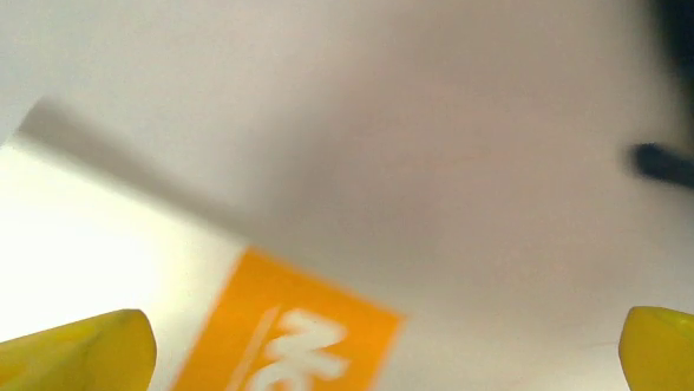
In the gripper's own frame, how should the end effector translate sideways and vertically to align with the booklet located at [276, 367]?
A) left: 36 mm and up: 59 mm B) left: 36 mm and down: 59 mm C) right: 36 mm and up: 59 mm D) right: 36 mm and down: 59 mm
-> B)
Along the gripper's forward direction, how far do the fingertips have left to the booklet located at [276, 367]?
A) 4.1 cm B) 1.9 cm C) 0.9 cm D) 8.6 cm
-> A)
